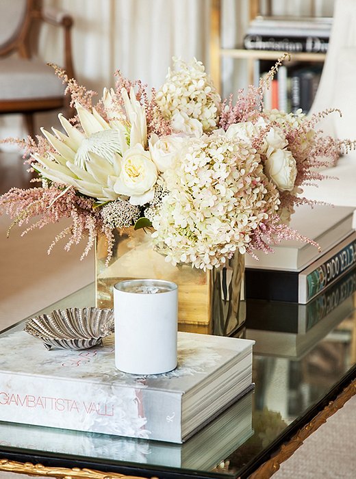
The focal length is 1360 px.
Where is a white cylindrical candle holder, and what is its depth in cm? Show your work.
Position in the image: (146, 326)
Edges: (145, 279), (146, 373)
Size in pixels = sqrt((146 - 145)^2 + (373 - 279)^2) = 94 px
Real size: about 11.0 cm
Depth = focal length * real size / size in pixels = 1360 * 11.0 / 94 = 159.1 cm
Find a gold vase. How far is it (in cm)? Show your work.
Position in the image: (193, 284)
Edges: (96, 252), (244, 311)
Size in pixels = sqrt((244 - 96)^2 + (311 - 252)^2) = 159 px
Real size: about 22.4 cm
Depth = focal length * real size / size in pixels = 1360 * 22.4 / 159 = 191.6 cm
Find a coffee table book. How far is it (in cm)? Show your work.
Position in the image: (311, 228)
Edges: (246, 269), (353, 209)
Size in pixels = sqrt((353 - 246)^2 + (269 - 209)^2) = 123 px
Real size: about 19.6 cm
Depth = focal length * real size / size in pixels = 1360 * 19.6 / 123 = 216.7 cm
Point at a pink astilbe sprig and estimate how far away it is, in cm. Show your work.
Position in the image: (248, 100)
Edges: (222, 127), (289, 55)
Size in pixels = sqrt((289 - 222)^2 + (127 - 55)^2) = 98 px
Real size: about 14.2 cm
Depth = focal length * real size / size in pixels = 1360 * 14.2 / 98 = 197.1 cm
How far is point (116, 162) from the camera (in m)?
1.793
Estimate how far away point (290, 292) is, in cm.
206.3
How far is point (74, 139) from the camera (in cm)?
185.3
